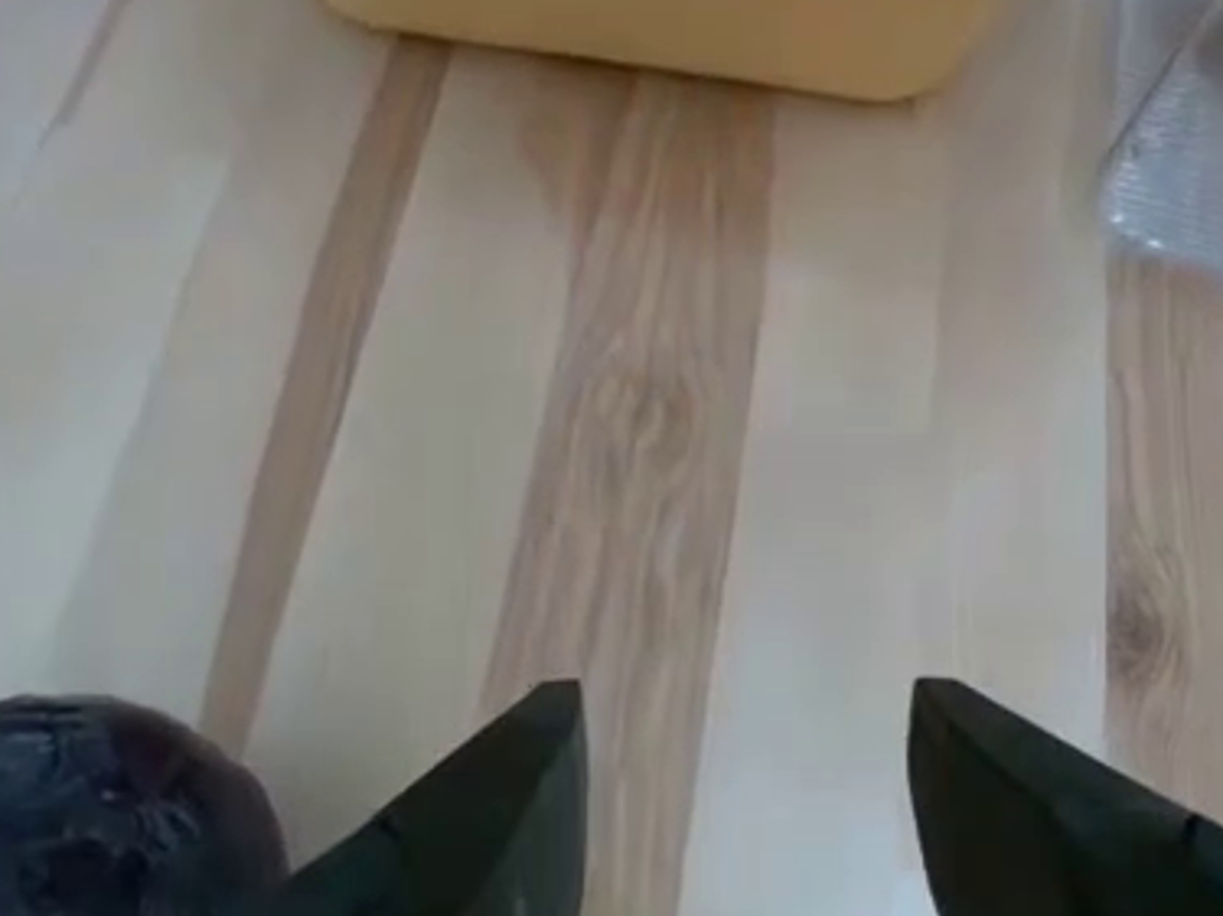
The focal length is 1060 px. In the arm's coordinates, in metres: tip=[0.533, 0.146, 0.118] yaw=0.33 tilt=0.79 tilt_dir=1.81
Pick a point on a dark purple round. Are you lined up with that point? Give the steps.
Dark purple round: at (47, 823)
Spot straight below the gripper: (650, 876)
Gap right in the picture ≈ -0.091 m
Gap up in the picture ≈ -0.001 m
Picture right, in the arm's axes = (cos(yaw), sin(yaw)) = (cos(0.33), sin(0.33)) = (0.946, 0.324)
Picture up, in the arm's axes = (-sin(yaw), cos(yaw)) = (-0.324, 0.946)
Move = gap right × picture right + gap up × picture up = -0.091 × (0.946, 0.324) + (-0.001) × (-0.324, 0.946) = (-0.086, -0.030) m
Goal = tip + move = (0.533, 0.146) + (-0.086, -0.030) = (0.447, 0.116) m
Length of the move = √((-0.086)² + (-0.030)²) = 0.091 m
Lined up (within 0.02 m)? 0.091 ≥ 0.02, so no
